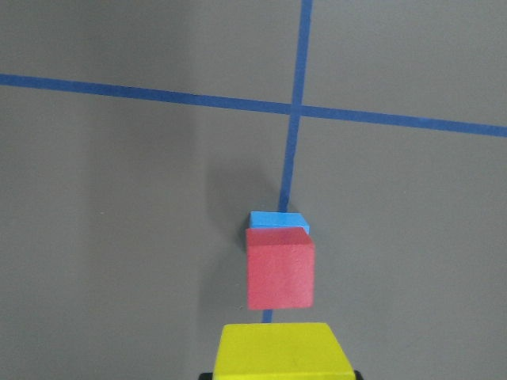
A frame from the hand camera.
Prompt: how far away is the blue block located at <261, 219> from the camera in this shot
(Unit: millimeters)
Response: 337

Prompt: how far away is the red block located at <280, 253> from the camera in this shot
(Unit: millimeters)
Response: 269

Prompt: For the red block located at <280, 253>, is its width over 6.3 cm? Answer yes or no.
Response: no

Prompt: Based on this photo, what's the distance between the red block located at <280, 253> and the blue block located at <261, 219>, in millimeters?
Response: 72

